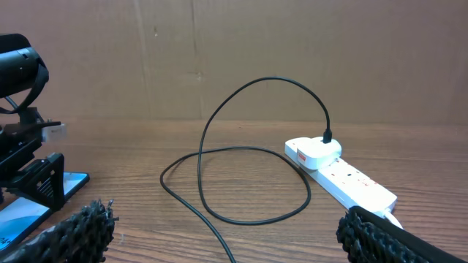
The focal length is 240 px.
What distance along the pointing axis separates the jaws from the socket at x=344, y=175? 23.1 cm
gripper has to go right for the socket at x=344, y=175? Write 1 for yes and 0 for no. 1
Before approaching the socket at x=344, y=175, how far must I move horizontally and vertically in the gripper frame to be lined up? 17.1 cm right and 14.2 cm down
